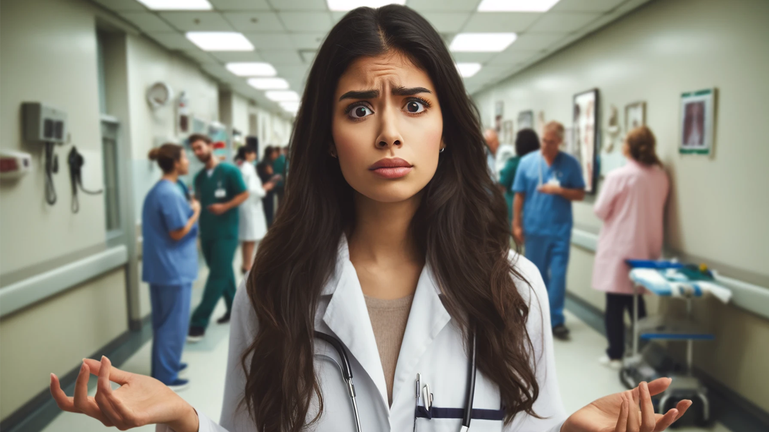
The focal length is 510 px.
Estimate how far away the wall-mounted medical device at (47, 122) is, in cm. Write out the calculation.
Edge pixels: (23, 122), (66, 122)
True size ≈ 24.7 cm
Apparent size = 66 − 23 = 43 px
Depth = focal length × true size / apparent size = 510 × 24.7 / 43 = 293.0 cm
